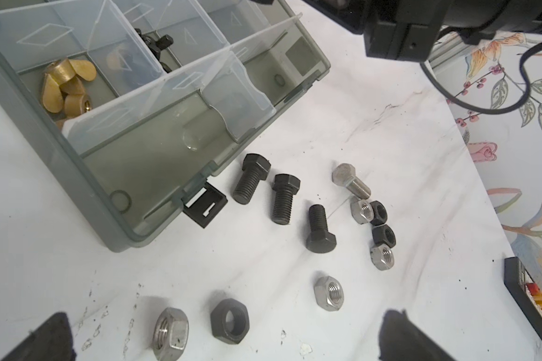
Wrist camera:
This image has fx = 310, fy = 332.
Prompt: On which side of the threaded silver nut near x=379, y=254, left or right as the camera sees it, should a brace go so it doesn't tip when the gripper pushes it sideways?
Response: right

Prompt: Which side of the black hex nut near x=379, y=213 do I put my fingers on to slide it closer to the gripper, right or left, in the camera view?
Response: right

